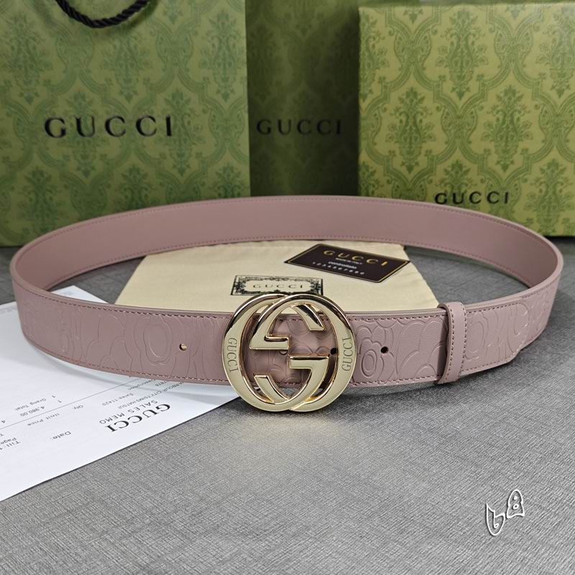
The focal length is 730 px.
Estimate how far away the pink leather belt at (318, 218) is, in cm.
49.4
